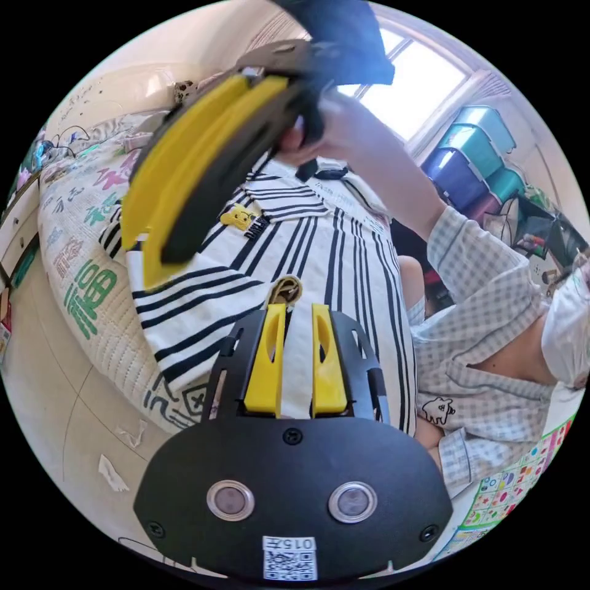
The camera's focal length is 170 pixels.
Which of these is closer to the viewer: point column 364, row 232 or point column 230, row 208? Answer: Point column 230, row 208, by the look of it.
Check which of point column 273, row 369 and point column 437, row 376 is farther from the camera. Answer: I'd go with point column 437, row 376.
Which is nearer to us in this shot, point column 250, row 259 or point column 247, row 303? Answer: Point column 247, row 303 is closer.
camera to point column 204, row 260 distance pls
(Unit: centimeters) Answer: Its depth is about 21.5 cm.
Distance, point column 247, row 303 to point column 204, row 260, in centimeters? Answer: It comes to 8.8 cm.
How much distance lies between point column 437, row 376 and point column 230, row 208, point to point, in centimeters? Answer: They're about 51.1 cm apart.
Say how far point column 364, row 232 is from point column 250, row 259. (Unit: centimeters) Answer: It's about 41.9 cm.
